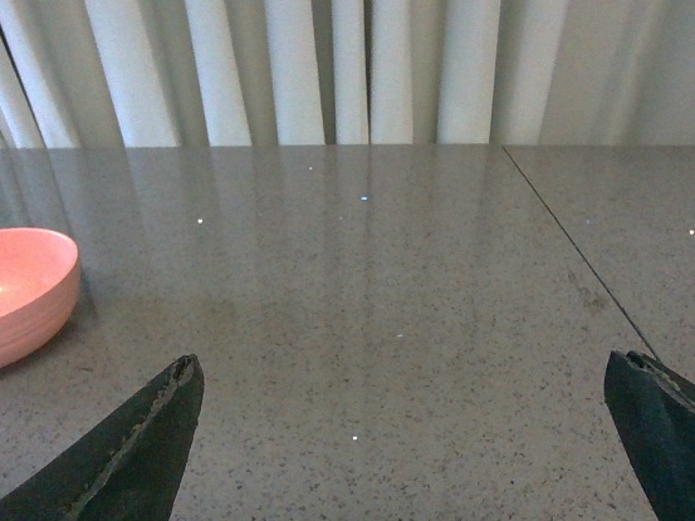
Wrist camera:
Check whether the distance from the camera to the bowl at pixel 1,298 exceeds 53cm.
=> nope
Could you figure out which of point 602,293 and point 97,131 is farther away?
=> point 97,131
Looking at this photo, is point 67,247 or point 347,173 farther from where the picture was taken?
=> point 347,173
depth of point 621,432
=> 9.5cm
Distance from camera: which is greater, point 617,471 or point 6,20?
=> point 6,20
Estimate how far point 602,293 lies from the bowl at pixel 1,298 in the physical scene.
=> 46.7cm
